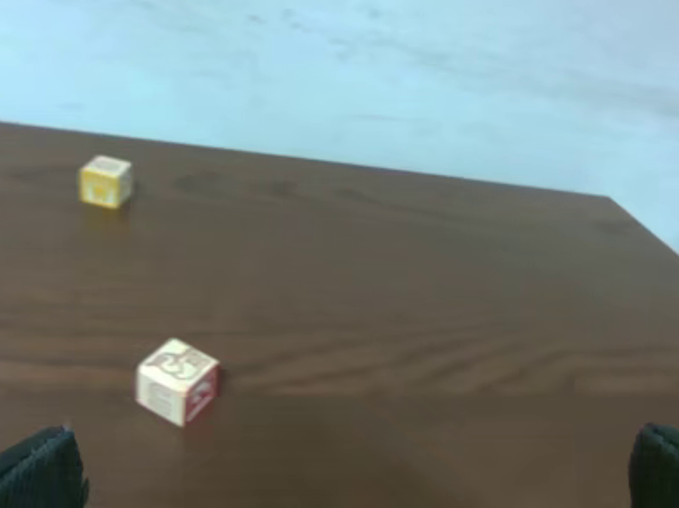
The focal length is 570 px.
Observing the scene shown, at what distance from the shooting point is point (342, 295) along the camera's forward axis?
1.427 feet

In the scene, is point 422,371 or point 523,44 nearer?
point 422,371

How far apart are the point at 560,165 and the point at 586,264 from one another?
208 millimetres

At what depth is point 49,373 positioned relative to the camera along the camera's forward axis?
311 millimetres

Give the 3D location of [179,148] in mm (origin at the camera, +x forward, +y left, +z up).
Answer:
(590, 166, 110)

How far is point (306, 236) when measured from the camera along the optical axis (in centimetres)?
49.6

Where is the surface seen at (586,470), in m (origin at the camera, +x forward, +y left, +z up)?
(0.339, -0.151, -0.133)

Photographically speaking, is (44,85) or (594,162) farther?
(594,162)

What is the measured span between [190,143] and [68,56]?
0.469 feet

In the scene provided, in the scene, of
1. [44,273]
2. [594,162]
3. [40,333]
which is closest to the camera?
[40,333]

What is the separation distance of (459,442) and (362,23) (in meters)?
0.448

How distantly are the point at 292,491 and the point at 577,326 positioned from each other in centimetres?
30.2

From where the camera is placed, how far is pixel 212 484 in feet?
0.908

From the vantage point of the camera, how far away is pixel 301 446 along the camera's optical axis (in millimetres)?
308

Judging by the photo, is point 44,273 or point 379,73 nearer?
point 44,273

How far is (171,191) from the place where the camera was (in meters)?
0.511

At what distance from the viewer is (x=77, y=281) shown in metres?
0.380

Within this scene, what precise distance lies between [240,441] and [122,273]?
0.163 metres

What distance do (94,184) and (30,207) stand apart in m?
0.051

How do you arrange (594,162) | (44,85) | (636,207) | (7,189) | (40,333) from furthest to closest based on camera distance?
(636,207)
(594,162)
(44,85)
(7,189)
(40,333)

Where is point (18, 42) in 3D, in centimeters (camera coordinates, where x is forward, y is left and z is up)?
(54.1, 30.7, 20.2)

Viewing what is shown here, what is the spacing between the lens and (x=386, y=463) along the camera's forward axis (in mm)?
311

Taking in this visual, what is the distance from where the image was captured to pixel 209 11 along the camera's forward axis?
56.4 cm
